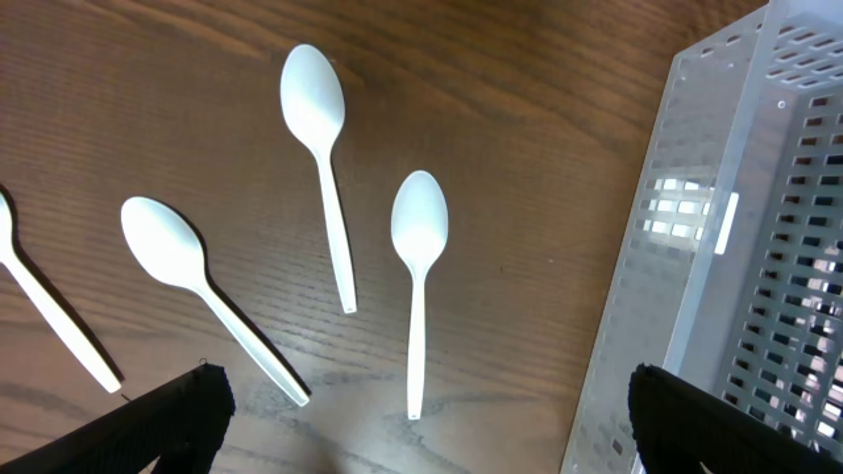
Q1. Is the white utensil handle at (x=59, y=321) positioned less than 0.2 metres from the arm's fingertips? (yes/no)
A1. no

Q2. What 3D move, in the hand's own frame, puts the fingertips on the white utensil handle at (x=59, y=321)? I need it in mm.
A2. Move 224 millimetres left, 89 millimetres down and 140 millimetres forward.

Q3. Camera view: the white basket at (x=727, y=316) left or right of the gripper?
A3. Right!

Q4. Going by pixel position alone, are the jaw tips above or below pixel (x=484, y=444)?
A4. In the image, the jaw tips are above pixel (x=484, y=444).

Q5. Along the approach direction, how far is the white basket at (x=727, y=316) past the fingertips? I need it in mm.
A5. 188 millimetres from the fingertips.

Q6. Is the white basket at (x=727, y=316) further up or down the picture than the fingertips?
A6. In the picture, the white basket at (x=727, y=316) appears further up.

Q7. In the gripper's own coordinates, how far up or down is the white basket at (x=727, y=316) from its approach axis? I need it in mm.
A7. For the arm to point straight at the white basket at (x=727, y=316), its up/down shift in the gripper frame is 120 millimetres down.

